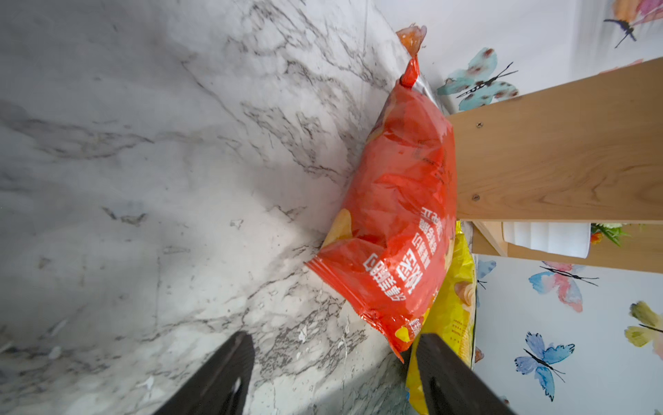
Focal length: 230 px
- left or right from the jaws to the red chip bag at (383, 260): Right.
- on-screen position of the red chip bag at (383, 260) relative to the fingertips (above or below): Above.
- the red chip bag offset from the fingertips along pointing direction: 0.042 m.
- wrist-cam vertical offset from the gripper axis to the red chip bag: Up: 0.007 m.
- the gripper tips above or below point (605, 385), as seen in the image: Above.
